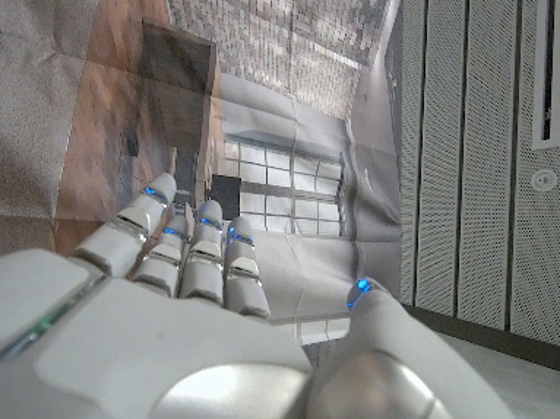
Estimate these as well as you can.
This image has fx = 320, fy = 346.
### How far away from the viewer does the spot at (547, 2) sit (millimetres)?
The depth is 1188 mm.

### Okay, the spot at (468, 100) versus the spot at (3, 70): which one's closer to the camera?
The spot at (3, 70) is nearer.

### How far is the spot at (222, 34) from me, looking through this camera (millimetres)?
Roughly 571 mm from the viewpoint.

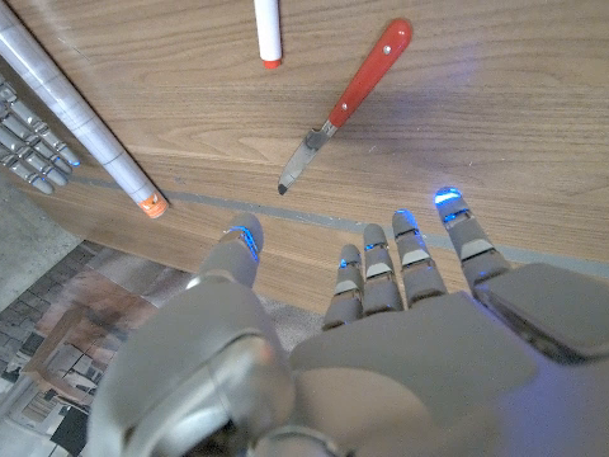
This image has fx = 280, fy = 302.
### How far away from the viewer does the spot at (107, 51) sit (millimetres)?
The depth is 307 mm.

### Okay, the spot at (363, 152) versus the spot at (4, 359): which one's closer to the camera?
The spot at (363, 152) is nearer.

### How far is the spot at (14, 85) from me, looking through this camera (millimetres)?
Roughly 420 mm from the viewpoint.

